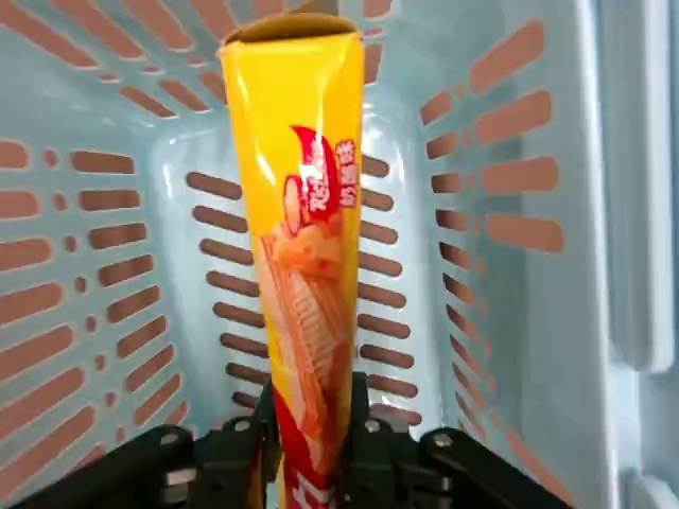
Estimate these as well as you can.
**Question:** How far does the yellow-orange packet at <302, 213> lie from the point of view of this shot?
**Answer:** 9.6 centimetres.

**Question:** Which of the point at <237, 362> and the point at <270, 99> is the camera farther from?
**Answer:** The point at <237, 362>.

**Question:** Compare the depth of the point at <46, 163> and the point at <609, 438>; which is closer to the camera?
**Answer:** The point at <609, 438>.

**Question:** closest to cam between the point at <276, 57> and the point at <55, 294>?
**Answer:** The point at <276, 57>.

